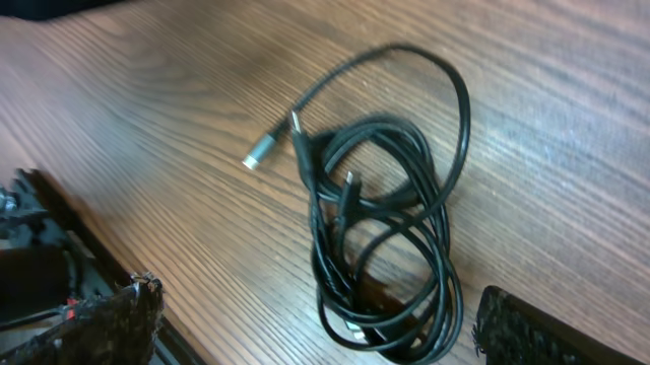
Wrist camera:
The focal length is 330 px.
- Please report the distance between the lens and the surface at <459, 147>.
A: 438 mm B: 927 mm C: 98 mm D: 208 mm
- D: 208 mm
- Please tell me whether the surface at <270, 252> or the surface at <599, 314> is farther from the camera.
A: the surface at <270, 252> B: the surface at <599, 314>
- A: the surface at <270, 252>
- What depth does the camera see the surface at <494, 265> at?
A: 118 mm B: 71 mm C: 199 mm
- C: 199 mm
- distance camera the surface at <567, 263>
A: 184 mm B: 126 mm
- A: 184 mm
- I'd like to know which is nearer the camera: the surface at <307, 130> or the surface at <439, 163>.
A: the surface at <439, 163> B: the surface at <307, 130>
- A: the surface at <439, 163>
